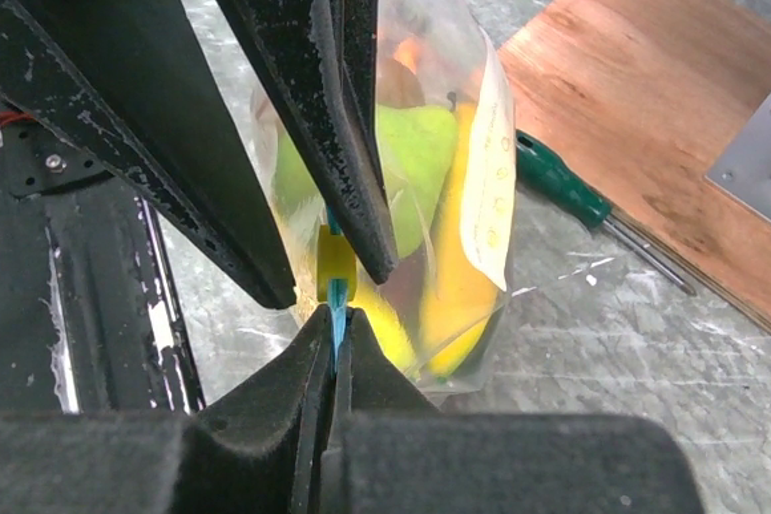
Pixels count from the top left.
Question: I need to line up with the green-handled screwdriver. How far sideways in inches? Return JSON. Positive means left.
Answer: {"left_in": -5}

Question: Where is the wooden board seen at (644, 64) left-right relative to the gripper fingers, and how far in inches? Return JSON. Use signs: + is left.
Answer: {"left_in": -9}

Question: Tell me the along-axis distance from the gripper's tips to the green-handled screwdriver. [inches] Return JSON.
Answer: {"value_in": 8}

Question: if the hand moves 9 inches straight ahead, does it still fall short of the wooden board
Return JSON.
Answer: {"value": true}

